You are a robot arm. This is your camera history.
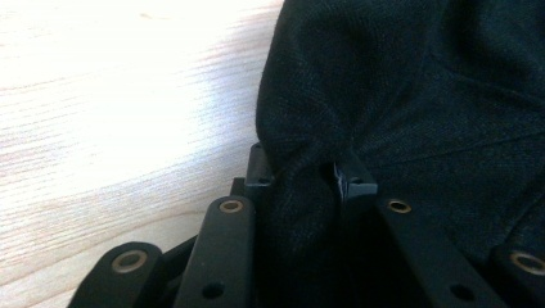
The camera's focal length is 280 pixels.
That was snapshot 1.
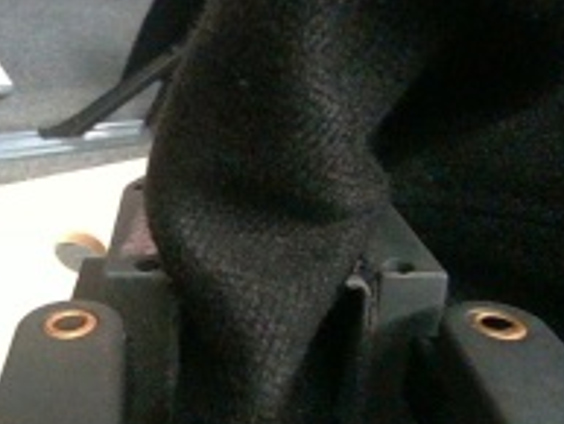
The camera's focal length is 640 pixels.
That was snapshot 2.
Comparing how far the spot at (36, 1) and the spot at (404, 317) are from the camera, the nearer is the spot at (404, 317).
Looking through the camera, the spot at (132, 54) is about 167.8 centimetres away.
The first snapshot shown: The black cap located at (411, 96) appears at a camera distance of 13.5 centimetres.
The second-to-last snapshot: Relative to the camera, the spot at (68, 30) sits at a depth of 13.3 centimetres.
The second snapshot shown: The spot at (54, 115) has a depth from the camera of 152.5 centimetres.
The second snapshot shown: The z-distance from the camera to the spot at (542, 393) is 6.6 centimetres.
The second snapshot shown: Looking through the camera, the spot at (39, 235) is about 49.9 centimetres away.
